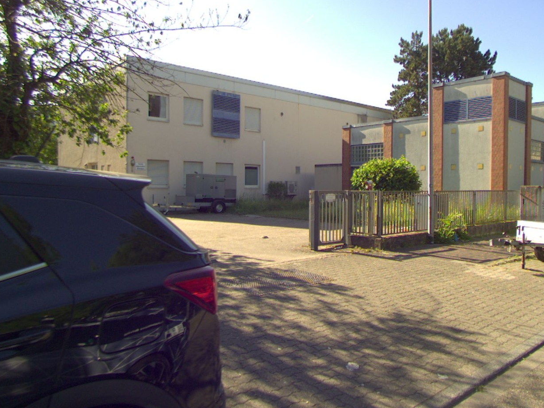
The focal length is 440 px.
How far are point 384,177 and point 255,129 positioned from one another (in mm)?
12835

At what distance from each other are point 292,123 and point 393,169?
45.9 ft

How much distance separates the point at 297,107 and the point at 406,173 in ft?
48.3

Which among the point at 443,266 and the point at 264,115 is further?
the point at 264,115

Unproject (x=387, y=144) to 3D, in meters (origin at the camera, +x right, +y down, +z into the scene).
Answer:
(5.99, -2.99, 22.63)

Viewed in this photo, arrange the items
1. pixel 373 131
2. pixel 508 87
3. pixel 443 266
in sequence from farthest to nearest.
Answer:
pixel 373 131
pixel 508 87
pixel 443 266

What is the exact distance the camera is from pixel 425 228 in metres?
11.5

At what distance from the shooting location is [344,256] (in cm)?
868

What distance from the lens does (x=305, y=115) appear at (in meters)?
31.9

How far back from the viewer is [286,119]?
30.7 meters

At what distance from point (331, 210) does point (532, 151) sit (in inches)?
573

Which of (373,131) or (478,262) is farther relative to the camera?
(373,131)

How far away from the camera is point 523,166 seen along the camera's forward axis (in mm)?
19852

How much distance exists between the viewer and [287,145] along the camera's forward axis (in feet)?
101

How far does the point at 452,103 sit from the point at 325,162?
14.0m

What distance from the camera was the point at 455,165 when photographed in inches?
792

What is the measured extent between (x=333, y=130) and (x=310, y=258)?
26667mm

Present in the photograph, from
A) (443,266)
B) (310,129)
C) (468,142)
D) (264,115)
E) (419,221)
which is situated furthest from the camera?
(310,129)

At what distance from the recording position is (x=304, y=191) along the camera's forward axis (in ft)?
105

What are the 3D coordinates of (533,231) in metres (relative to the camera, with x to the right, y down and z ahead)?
(5.28, 0.54, 8.87)

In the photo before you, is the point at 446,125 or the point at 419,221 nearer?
the point at 419,221

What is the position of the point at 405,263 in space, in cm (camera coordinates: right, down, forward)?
(250, 107, 823)

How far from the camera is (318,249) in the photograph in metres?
10.00
